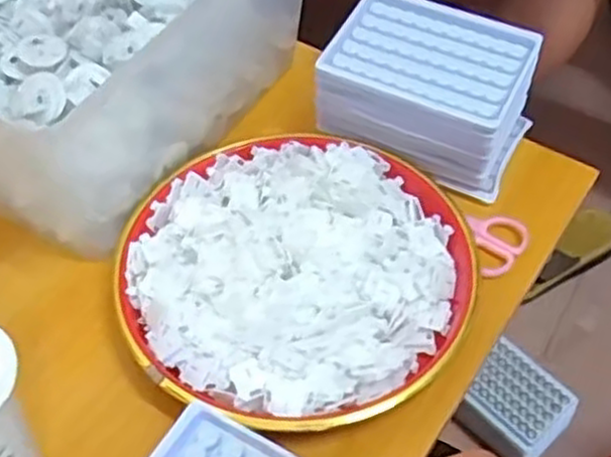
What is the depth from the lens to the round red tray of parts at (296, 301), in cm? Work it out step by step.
Edges: (113, 281), (477, 281)
Physical size parallel to the image plane ≈ 22.7 cm
Apparent size = 477 − 113 = 364 px
Focal length ≈ 770 px
Distance = focal length × physical size ÷ apparent size = 770 × 22.7 ÷ 364 = 48.0 cm
